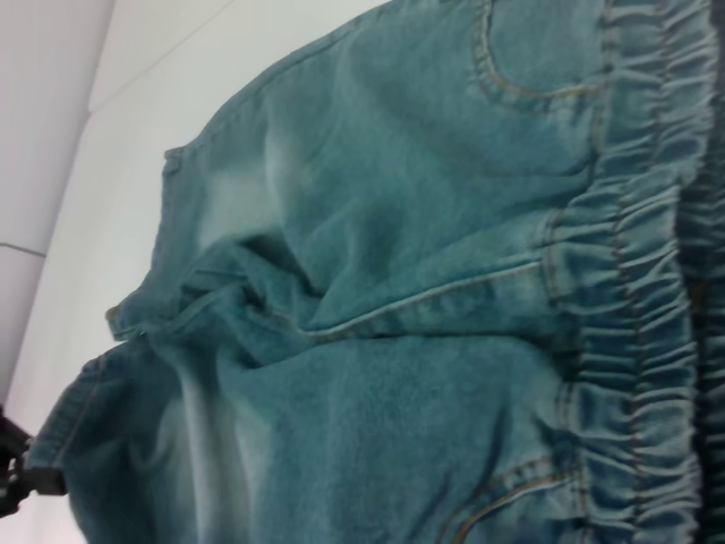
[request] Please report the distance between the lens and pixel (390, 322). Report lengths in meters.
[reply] 0.287
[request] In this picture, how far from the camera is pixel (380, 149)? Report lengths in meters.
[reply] 0.340
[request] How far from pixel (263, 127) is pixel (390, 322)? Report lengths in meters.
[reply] 0.231
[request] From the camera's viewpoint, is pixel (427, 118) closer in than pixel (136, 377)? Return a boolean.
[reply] true
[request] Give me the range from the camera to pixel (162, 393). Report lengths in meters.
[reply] 0.471
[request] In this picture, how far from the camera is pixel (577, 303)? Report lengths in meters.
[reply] 0.225
